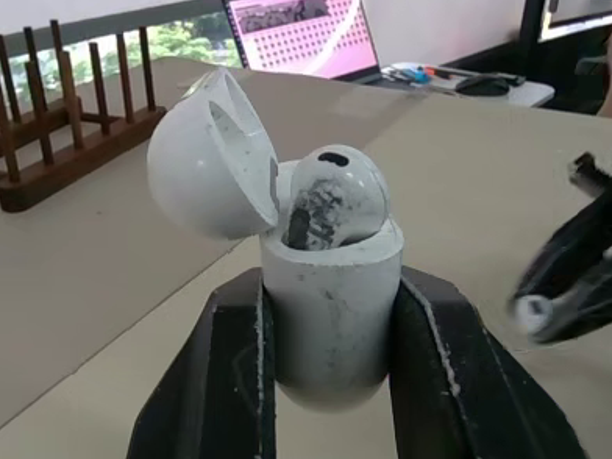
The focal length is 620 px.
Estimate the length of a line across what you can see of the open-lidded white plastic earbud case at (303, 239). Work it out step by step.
True size ≈ 4.9 cm
Opposite edges: (196, 81), (386, 362)
Size in the image = sqrt((386 - 196)^2 + (362 - 81)^2) = 339 px
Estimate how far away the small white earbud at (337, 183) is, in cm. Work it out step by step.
True size ≈ 1.5 cm
Opposite edges: (337, 145), (337, 247)
Size in the image = 247 - 145 = 102 px
Depth = focal length * true size / size in the image = 620 * 1.5 / 102 = 9.1 cm
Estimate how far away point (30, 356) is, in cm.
29.2
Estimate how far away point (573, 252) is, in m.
0.24
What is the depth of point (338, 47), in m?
1.17
